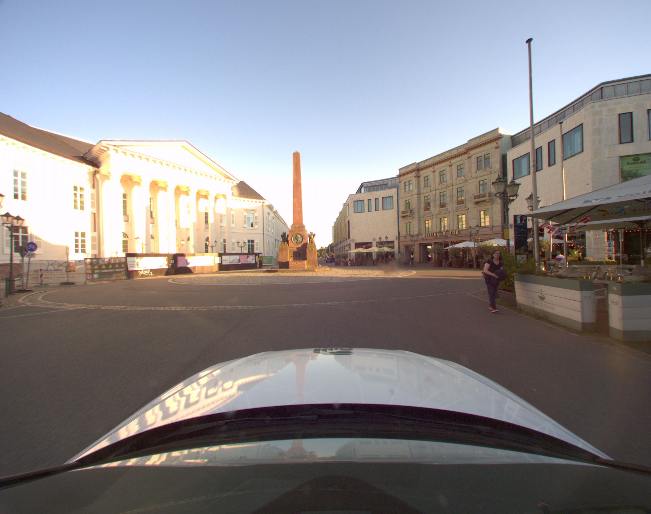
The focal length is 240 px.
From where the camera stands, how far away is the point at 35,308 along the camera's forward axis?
861cm

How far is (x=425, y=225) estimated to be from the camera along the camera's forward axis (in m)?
41.3

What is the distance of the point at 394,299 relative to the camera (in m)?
8.35

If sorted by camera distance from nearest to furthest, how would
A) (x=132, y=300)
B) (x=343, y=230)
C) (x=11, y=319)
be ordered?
(x=11, y=319)
(x=132, y=300)
(x=343, y=230)

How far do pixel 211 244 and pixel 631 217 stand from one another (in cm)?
4159

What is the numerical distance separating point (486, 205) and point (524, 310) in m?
31.3

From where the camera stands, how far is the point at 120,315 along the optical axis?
22.6 ft

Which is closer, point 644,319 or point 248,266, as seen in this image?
point 644,319

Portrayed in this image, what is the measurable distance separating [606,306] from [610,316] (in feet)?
0.60

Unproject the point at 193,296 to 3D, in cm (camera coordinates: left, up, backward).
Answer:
(572, -167, -1016)

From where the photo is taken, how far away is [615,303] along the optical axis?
421 centimetres

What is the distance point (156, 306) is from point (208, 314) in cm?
287

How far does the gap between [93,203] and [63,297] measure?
25678 mm

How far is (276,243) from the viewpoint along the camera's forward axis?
215 ft

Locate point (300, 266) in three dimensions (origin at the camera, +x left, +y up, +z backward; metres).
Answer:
(2.76, -0.97, -22.28)

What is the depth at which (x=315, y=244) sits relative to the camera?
23.2 meters

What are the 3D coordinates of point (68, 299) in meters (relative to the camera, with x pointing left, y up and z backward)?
(11.16, -1.86, -10.41)

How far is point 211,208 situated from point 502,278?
132 feet

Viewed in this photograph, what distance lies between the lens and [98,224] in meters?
30.3

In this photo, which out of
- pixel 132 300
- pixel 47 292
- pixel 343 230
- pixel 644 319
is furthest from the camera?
pixel 343 230

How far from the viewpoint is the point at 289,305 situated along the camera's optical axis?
769 centimetres

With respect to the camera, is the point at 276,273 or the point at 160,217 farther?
the point at 160,217

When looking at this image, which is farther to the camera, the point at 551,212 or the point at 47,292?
the point at 47,292
